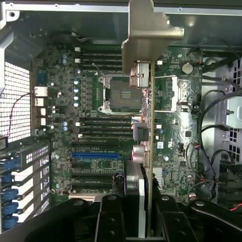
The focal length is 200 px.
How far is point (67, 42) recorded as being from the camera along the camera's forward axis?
35.9 cm

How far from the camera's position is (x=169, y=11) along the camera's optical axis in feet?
0.723

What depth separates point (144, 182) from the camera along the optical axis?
12.2cm

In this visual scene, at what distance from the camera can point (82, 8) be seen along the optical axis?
22.3cm

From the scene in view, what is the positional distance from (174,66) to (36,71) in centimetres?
25.1

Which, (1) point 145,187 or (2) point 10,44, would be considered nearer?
(1) point 145,187

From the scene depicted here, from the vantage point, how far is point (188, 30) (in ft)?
0.938

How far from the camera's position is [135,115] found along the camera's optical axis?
37.5 centimetres

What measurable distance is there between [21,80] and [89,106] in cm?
12.0

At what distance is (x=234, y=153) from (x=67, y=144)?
314mm

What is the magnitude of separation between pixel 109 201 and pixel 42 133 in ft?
0.990

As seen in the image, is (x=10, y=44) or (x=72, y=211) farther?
(x=10, y=44)

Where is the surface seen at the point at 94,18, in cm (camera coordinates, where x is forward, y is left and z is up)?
(24.7, 3.2, 12.7)

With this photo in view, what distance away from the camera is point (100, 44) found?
0.366 m

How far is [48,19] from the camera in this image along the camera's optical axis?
0.256 metres

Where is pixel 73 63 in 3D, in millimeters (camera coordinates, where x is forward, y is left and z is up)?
(369, 88, 107)

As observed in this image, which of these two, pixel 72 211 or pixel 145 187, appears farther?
pixel 145 187
